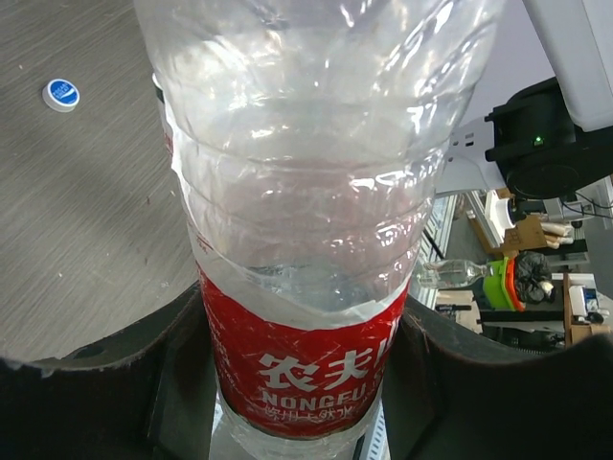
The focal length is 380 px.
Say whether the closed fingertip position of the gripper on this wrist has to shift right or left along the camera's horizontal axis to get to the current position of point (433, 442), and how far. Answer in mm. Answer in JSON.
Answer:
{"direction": "right", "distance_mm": 29}

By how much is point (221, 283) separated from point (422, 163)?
0.045 m

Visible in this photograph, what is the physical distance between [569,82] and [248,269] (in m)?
0.295

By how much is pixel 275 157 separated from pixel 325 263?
21mm

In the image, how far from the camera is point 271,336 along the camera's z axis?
0.077m

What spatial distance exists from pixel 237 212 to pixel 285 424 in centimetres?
6.0

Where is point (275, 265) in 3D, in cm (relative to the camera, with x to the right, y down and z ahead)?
(-0.6, 0.6, 7.0)

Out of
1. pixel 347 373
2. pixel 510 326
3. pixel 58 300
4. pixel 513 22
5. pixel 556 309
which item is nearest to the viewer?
pixel 347 373

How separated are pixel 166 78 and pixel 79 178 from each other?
397 mm

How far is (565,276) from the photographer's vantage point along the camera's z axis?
2.633m

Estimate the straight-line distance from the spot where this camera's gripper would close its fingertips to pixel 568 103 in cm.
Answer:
26.3

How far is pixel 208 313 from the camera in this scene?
0.092 metres

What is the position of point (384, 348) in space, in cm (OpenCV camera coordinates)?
(1.8, 2.8, 9.0)

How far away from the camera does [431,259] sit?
1.010m

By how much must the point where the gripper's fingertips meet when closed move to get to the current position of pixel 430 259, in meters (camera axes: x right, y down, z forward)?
(0.334, 0.055, 0.860)

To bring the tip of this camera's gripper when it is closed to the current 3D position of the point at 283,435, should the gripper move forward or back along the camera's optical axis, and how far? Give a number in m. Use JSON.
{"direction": "back", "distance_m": 0.049}

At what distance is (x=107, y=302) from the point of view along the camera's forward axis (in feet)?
1.302

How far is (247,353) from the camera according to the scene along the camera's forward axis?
0.273ft

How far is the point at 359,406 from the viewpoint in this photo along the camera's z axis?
99 millimetres

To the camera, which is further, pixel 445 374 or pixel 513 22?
pixel 513 22

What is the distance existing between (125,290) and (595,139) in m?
0.462

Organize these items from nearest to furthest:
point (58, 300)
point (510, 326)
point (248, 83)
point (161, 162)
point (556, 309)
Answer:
point (248, 83)
point (58, 300)
point (161, 162)
point (556, 309)
point (510, 326)

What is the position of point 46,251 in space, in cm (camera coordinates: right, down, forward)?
(-25.5, 1.9, 36.3)

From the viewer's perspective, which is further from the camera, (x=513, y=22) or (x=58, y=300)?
(x=513, y=22)

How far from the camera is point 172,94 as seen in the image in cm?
6.5

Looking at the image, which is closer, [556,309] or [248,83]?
[248,83]

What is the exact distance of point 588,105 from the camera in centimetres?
27.2
